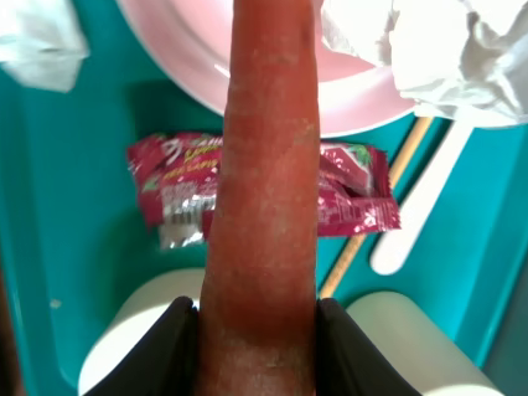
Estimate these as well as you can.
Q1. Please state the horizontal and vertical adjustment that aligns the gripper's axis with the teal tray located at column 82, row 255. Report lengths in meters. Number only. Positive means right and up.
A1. (-0.10, -0.07)

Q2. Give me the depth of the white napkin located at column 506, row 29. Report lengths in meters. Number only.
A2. 0.13

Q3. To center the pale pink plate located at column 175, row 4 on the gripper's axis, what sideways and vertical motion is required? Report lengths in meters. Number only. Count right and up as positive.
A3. (-0.03, 0.06)

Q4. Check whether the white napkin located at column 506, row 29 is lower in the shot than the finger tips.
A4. no

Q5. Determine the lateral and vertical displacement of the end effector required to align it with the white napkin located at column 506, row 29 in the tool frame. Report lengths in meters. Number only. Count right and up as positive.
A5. (0.08, 0.06)

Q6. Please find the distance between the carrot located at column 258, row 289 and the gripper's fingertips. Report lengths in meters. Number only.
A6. 0.02

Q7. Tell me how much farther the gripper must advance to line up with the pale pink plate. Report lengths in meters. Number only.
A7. 0.12

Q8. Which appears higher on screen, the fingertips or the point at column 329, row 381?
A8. the fingertips

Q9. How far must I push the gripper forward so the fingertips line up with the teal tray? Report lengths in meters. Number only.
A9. 0.11

